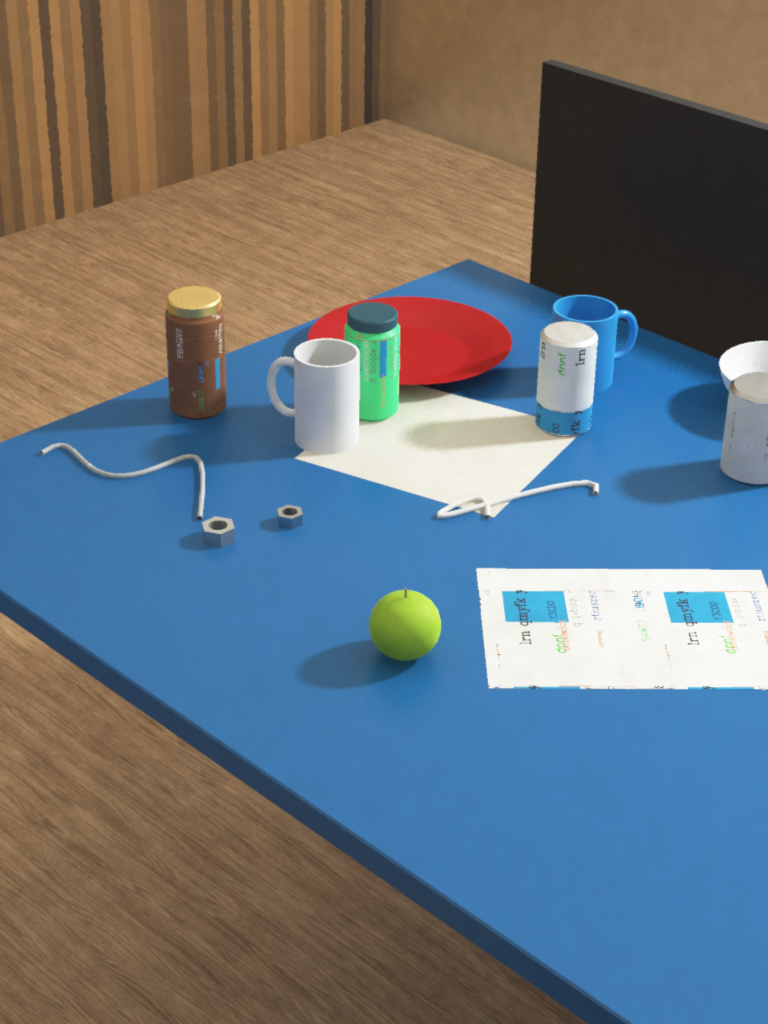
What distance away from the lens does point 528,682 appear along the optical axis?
178.4 centimetres

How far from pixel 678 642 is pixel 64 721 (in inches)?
61.41

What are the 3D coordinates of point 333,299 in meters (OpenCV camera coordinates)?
(-0.124, -0.523, 4.633)

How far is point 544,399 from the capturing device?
2.190 metres

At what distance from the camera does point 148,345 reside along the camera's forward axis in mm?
4395

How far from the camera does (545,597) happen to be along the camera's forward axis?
1.911 m

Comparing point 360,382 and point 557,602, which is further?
point 360,382

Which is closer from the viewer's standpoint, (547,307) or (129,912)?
(547,307)

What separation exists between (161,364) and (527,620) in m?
2.561

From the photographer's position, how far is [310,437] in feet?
7.072

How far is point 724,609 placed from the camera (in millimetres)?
1897

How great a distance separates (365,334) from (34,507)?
429 mm

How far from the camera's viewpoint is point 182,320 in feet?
7.095

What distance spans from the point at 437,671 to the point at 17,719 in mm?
1523

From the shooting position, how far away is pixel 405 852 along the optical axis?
1.574m

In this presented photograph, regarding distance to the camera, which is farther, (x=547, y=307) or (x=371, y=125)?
(x=371, y=125)

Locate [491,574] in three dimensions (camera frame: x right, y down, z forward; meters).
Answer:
(0.111, 0.065, 1.947)
